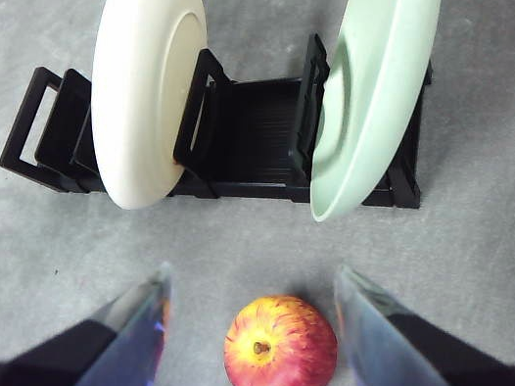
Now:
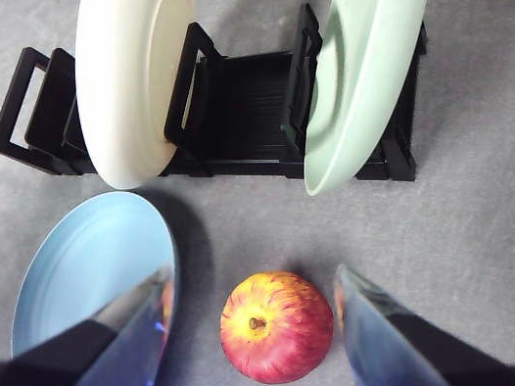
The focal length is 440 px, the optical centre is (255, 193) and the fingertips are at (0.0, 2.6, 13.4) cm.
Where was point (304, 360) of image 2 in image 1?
out of view
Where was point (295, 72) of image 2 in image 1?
[303, 99]
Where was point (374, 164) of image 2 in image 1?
[380, 191]
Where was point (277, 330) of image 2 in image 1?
[281, 355]
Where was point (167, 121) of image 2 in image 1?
[177, 144]
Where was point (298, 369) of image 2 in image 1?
out of view
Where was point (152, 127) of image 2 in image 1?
[162, 149]
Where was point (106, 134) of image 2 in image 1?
[117, 154]
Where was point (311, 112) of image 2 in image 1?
[318, 138]
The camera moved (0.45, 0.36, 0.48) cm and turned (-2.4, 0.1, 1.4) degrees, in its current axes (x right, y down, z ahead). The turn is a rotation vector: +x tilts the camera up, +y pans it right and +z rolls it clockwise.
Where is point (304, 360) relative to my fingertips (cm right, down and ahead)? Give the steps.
In image 1: out of view, so can't triangulate
Depth ≈ 26.7 cm
Right of the camera = (x - centre x) × depth / focal length = (304 - 255) × 26.7 / 440 = 3.0 cm
Down from the camera = (y - centre y) × depth / focal length = (360 - 193) × 26.7 / 440 = 10.1 cm
From the fingertips = (right, down, depth) - fingertips = (3.0, 10.1, 26.7) - (0.0, 2.6, 13.4) = (3.0, 7.5, 13.3) cm
Is that point where the fingertips would close? no
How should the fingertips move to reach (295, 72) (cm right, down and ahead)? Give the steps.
In image 1: (303, 99)
Lens distortion: small
Corrected for the turn = (303, 99) rotated by (2.4, -0.1, -1.4) degrees = (300, 78)
Disparity in y = 78 - 72 = 6 px, too small to triangulate
Depth ≈ 31.1 cm
Right of the camera = (x - centre x) × depth / focal length = (295 - 255) × 31.1 / 440 = 2.8 cm
Down from the camera = (y - centre y) × depth / focal length = (72 - 193) × 31.1 / 440 = -8.6 cm
From the fingertips = (right, down, depth) - fingertips = (2.8, -8.6, 31.1) - (0.0, 2.6, 13.4) = (2.8, -11.2, 17.7) cm
Is that point where the fingertips would close? no
